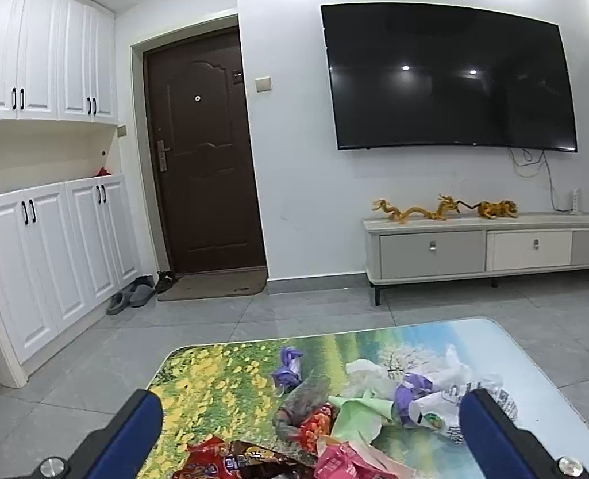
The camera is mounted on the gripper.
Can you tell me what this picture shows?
A robot gripper's view of a tiled living room, with crumpled wrappers and plastic on a colorful tabletop in front, and a dark door, white cabinets, a wall-mounted TV and a low console behind.
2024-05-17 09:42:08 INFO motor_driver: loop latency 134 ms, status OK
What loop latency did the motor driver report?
134 ms
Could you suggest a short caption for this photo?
Crumpled wrappers on a living room table
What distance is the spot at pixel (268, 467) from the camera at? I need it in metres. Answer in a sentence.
The estimated depth of the spot at pixel (268, 467) from the camera is 0.29 meters.
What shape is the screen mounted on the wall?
Rectangular
